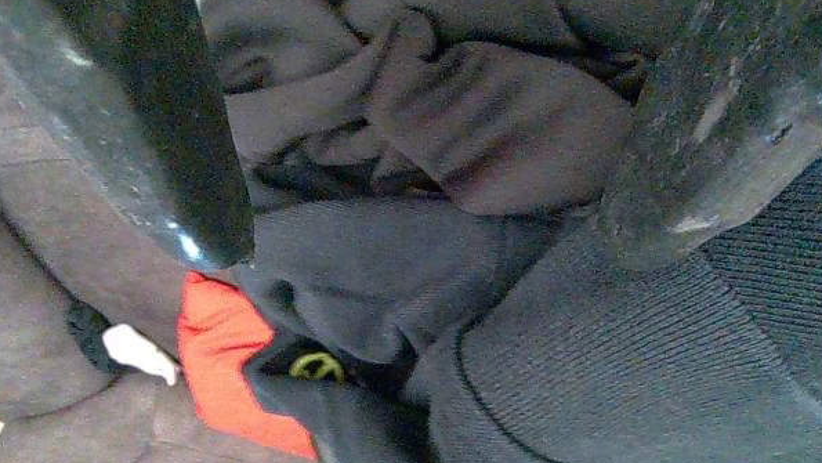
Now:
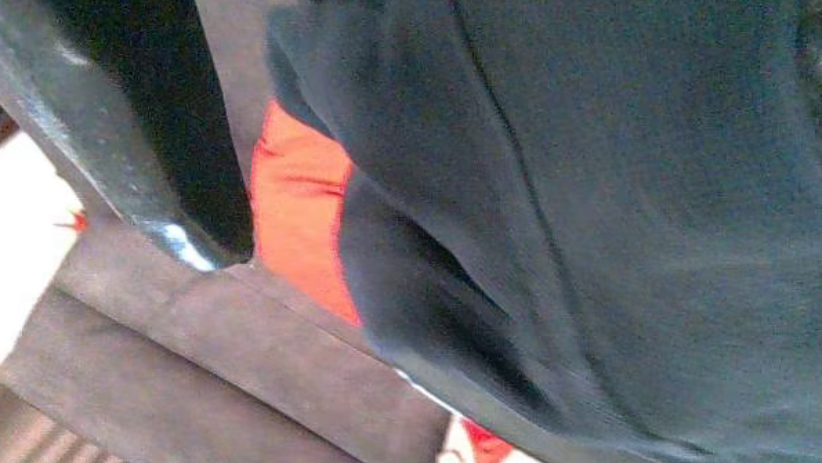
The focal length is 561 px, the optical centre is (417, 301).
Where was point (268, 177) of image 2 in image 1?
[198, 353]
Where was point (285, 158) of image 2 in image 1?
[212, 331]
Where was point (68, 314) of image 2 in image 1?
out of view
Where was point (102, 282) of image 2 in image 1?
out of view
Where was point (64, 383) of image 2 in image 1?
out of view
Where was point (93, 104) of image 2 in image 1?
on the gripper
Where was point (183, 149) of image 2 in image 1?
on the gripper
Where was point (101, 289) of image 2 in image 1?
out of view
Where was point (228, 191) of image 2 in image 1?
on the gripper
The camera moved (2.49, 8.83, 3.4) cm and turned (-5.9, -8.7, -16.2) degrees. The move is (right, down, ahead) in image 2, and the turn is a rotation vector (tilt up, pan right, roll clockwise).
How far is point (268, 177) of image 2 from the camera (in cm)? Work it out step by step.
In image 1: (198, 353)
Lens distortion: small
Without the rotation = (198, 353) rotated by (5.9, 8.7, 16.2) degrees = (293, 246)
Shift in y = 246 − 177 = 69 px
Pixels from centre = 246 − 301 = -55 px
Depth = (focal length × move down − pixels from centre × move ahead) ÷ shift = (561 × 8.83 − (-55) × 3.4) ÷ 69 = (4953.63 − (-187)) ÷ 69 = 5140.63 ÷ 69 = 74.5 cm
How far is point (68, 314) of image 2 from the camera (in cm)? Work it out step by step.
In image 1: out of view, so can't triangulate
Estimated depth ≈ 106.7 cm
